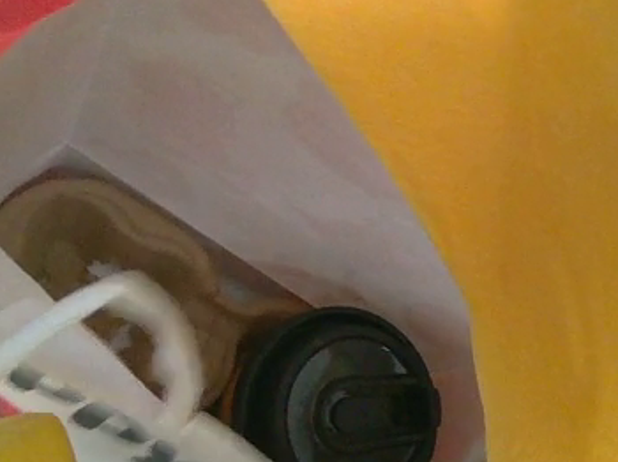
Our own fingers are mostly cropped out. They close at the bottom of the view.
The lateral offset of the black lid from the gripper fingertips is 0.030 meters to the left.
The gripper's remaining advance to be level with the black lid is 0.140 meters.
